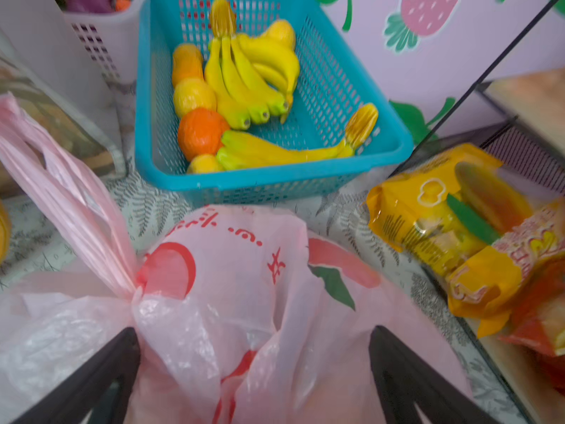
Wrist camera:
**Ignoring left-right and up-down, how far ahead of the fingers along the approach axis is the blue basket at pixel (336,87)? Measure in cm.**
29.5 centimetres.

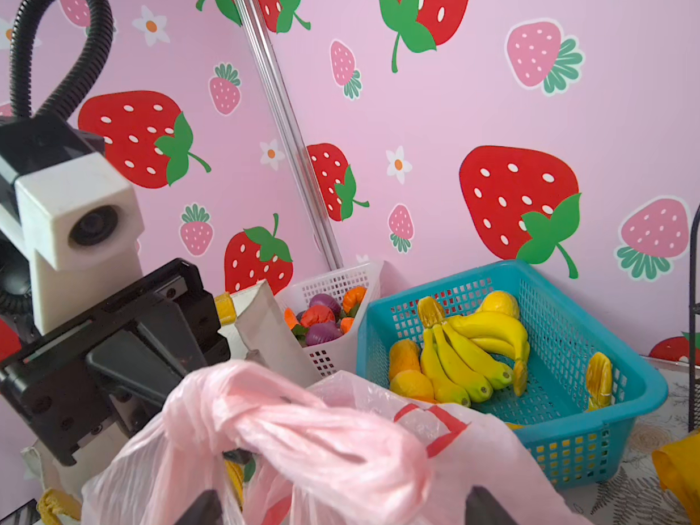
**Ignoring left-right and up-down, how far ahead of the fingers along the approach axis is the blue basket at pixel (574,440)? Measure in cm.**
16.8 centimetres.

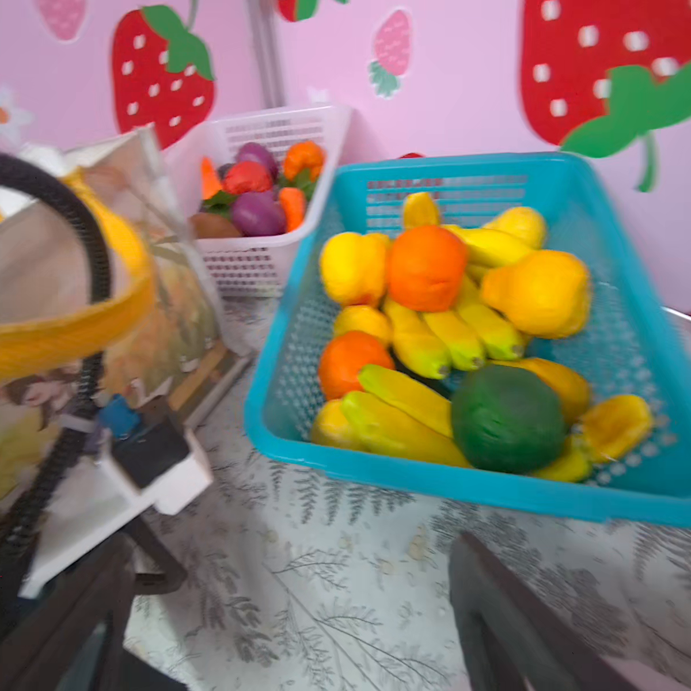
**Ignoring left-right and up-down, how far ahead of the fingers along the approach axis is the blue basket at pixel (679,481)? Measure in cm.**
8.7 centimetres.

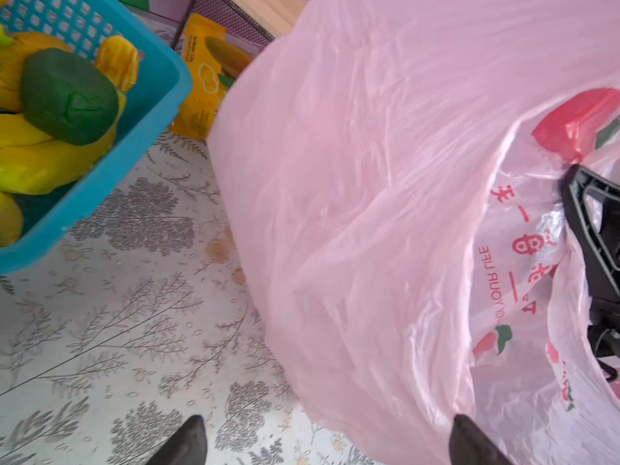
**Ignoring left-right and up-down, how far ahead of the fingers along the approach axis is the dark green fruit? Measure in cm.**
22.1 centimetres.

